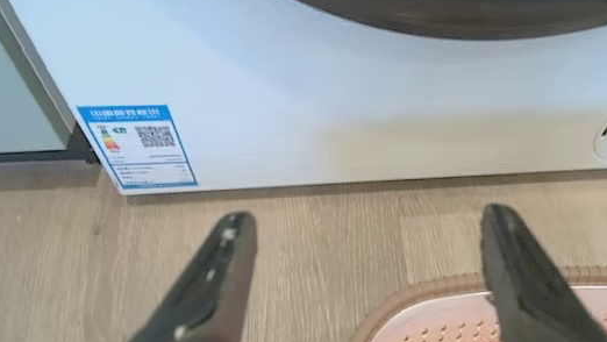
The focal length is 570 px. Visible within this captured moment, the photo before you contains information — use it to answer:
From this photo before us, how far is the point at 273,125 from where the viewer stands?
0.468 meters

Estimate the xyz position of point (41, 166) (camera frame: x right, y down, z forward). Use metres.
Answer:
(-0.265, -0.005, 0.622)

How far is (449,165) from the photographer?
520mm

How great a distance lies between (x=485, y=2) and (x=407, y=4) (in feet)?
0.152

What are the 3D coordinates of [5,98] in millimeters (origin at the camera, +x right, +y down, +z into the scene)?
(-223, -55, 461)

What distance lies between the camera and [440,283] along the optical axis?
352 mm

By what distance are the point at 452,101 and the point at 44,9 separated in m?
0.288

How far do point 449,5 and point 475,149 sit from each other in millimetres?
203

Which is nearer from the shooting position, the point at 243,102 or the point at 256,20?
the point at 256,20

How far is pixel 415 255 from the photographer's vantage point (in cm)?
52.5

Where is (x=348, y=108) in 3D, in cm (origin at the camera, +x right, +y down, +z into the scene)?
(3.6, -4.9, 44.9)

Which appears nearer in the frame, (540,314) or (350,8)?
(540,314)

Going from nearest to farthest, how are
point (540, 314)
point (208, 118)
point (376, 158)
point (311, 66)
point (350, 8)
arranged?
point (540, 314), point (350, 8), point (311, 66), point (208, 118), point (376, 158)

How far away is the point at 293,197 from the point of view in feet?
1.876

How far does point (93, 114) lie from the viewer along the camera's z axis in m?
0.459

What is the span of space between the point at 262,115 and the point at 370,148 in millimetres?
101

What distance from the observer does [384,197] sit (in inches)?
22.17

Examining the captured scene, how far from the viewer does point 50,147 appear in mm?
513

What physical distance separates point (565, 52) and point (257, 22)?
0.221m

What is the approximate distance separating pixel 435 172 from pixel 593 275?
209 millimetres

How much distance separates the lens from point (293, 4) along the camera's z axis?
36.2 cm

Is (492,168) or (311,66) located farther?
(492,168)

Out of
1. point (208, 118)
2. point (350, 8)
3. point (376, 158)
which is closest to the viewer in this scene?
point (350, 8)
